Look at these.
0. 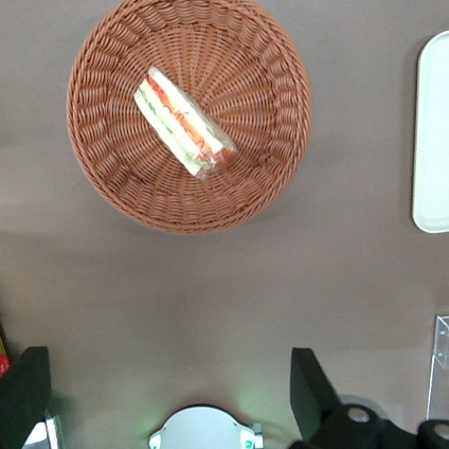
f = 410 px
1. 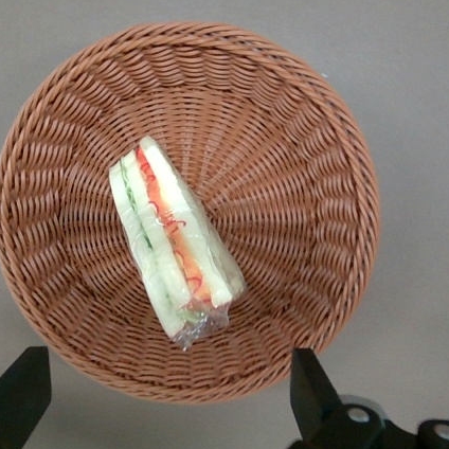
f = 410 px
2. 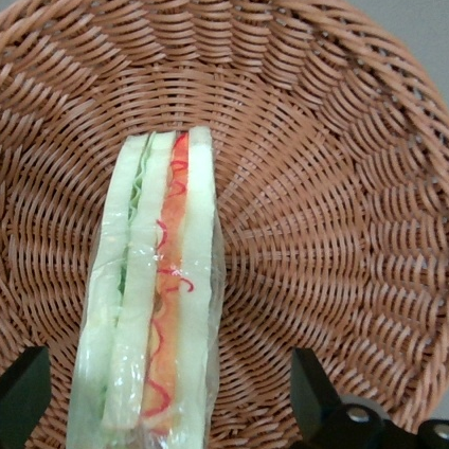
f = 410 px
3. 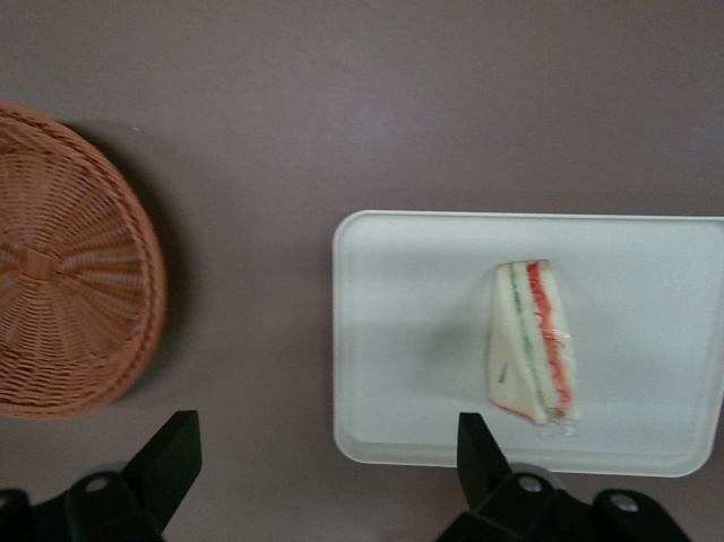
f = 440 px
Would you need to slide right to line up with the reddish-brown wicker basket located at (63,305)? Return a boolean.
false
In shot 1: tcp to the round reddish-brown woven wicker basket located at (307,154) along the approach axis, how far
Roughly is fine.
183 mm
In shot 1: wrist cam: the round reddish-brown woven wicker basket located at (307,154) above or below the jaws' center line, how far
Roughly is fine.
79 mm up
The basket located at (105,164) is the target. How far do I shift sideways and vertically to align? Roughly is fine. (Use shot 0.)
114 mm to the left / 65 mm up
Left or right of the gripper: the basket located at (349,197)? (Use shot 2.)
right
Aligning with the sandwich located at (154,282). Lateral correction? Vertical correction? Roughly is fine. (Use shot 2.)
7 mm to the left / 29 mm up
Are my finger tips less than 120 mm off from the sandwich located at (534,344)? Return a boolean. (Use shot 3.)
false
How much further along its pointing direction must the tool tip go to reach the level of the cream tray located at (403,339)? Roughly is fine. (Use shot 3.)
268 mm
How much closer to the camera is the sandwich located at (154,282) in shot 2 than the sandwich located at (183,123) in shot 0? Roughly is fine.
289 mm
